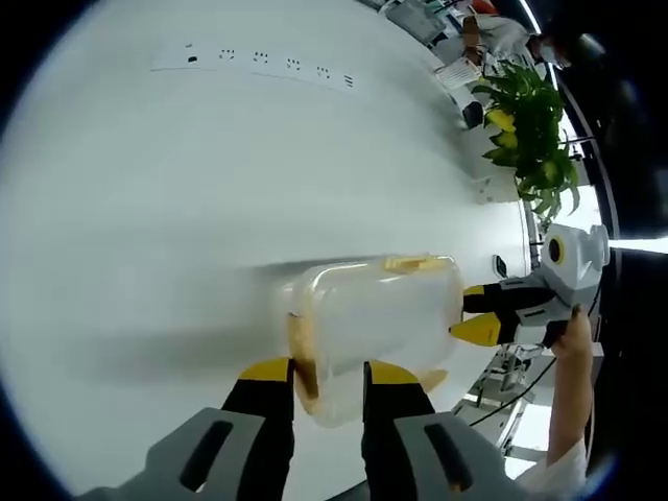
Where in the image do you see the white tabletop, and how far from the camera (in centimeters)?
(209, 188), 14.7 centimeters

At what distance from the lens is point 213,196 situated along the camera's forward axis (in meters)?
0.149

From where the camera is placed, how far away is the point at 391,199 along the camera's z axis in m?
0.250

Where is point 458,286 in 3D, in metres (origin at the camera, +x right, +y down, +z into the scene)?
(0.134, 0.029, 0.202)

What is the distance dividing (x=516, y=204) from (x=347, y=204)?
1.076 metres

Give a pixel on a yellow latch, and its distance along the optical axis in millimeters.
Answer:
[303,350], 106 millimeters

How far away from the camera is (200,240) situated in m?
0.144

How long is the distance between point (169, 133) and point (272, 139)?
9.7cm

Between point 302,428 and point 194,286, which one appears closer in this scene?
point 194,286

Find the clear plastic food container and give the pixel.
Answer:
(376, 324)

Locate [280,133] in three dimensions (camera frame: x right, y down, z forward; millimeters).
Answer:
(-47, -118, 180)

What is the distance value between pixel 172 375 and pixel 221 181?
0.159 meters

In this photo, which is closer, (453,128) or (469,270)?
(469,270)

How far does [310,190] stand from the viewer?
0.637 feet

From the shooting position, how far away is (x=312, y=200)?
195 mm

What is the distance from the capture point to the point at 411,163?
281mm

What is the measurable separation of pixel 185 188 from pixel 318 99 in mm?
175

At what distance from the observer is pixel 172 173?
131 mm

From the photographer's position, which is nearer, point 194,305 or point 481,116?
point 194,305

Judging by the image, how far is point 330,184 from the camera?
0.674 ft
